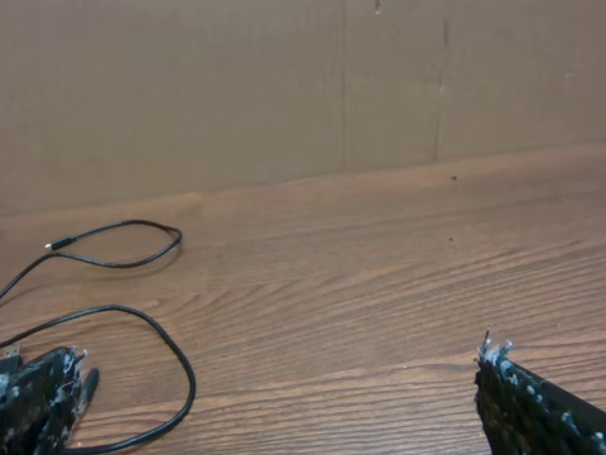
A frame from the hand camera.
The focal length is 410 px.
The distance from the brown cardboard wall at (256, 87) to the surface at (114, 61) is 18.8 centimeters.
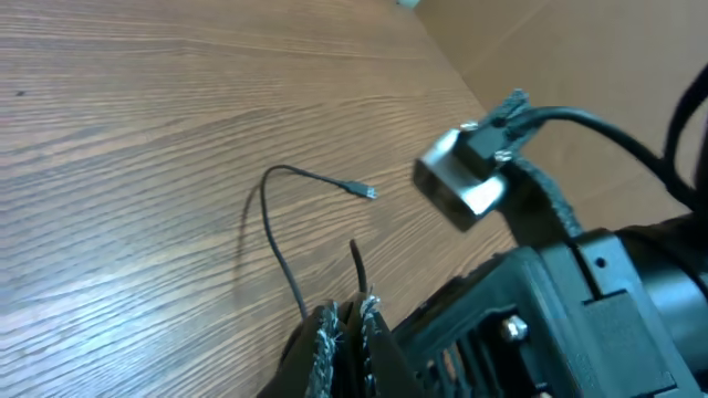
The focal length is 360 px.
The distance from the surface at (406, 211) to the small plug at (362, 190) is 7.6 centimeters.
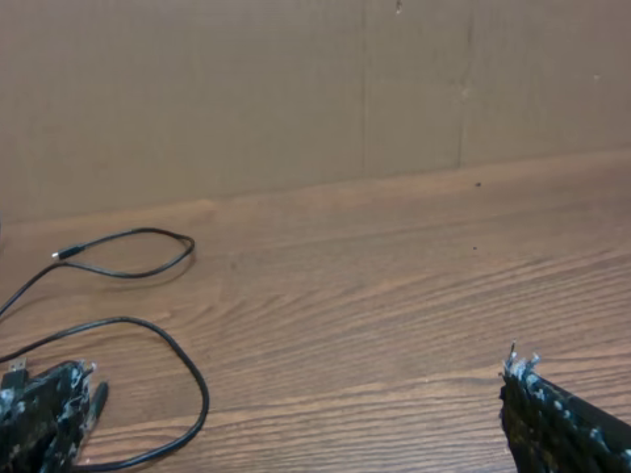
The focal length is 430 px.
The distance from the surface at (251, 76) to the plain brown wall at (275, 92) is 3.6 centimeters.
